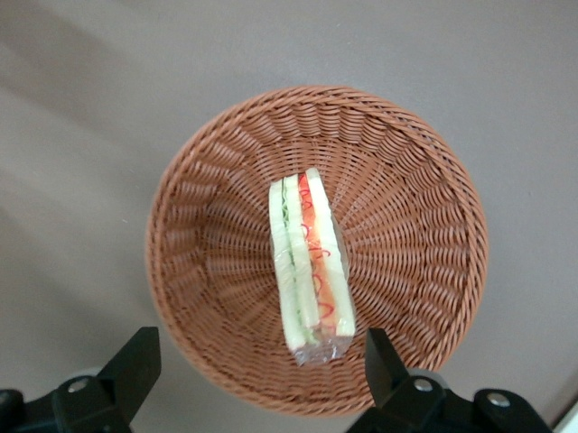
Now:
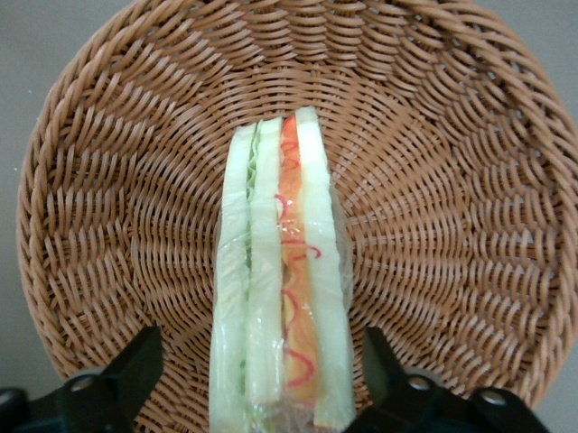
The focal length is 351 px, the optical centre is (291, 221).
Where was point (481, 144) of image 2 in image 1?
[419, 178]
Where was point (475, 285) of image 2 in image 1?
[430, 263]
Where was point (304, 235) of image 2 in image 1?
[320, 245]
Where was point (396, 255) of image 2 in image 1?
[377, 250]
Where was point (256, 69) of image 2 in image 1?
[277, 144]
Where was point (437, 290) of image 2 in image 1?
[406, 269]
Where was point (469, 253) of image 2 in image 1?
[424, 244]
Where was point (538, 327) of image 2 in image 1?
[463, 283]
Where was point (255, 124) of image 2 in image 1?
[281, 180]
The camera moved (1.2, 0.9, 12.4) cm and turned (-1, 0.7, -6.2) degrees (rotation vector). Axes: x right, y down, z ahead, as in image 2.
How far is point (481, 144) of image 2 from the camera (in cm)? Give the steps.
In image 1: (419, 178)
Lens distortion: small
With the camera's turn undone = (419, 178) rotated by (1, -0.7, 6.2) degrees = (419, 186)
Disparity in x = 419 - 481 = -62 px
Pixels from centre = 419 - 291 = 128 px
Depth = (focal length * move right - pixels from centre * move ahead) / disparity = (351 * 1.2 - 128 * 12.4) / (-62) = (421.2 - 1587.2) / (-62) = -1166 / (-62) = 18.8 cm
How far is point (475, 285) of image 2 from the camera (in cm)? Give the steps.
In image 1: (430, 263)
Lens distortion: small
With the camera's turn undone = (430, 263) rotated by (1, -0.7, 6.2) degrees = (420, 271)
Disparity in x = 420 - 475 = -55 px
Pixels from centre = 420 - 291 = 129 px
Depth = (focal length * move right - pixels from centre * move ahead) / disparity = (351 * 1.2 - 129 * 12.4) / (-55) = (421.2 - 1599.6) / (-55) = -1178.4 / (-55) = 21.4 cm
